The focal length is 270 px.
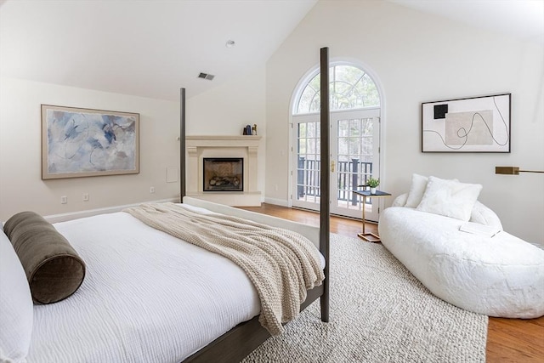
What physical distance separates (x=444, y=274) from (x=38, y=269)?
2.47 metres

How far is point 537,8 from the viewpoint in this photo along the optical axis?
2508 millimetres

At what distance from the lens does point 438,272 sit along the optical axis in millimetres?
2158

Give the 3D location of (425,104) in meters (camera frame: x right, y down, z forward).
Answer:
(2.17, -1.09, 3.89)

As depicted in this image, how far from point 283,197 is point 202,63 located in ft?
9.97

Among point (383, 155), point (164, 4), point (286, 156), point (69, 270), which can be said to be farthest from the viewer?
point (286, 156)

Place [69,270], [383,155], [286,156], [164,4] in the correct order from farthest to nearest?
[286,156] → [383,155] → [164,4] → [69,270]

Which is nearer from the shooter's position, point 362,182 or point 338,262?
point 338,262

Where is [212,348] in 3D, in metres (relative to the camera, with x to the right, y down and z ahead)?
(-0.24, 0.66, 1.09)

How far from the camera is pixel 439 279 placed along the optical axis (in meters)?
2.15

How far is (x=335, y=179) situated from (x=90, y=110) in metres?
4.33

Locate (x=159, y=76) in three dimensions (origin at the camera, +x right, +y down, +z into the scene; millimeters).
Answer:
(-2008, -1879, 4898)

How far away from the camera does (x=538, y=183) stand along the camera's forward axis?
318cm

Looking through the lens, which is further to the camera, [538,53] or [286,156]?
[286,156]

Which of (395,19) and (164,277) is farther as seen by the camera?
(395,19)

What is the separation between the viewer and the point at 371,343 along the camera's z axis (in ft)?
5.50

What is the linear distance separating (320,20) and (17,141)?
17.1 feet

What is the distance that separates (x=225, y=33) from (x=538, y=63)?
4.21 m

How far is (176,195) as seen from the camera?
6008 millimetres

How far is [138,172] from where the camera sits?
5.29 m

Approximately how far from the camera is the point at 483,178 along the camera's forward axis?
3.51 metres

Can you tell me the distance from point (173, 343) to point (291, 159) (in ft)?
16.0

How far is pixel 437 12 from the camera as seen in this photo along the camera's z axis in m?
3.60
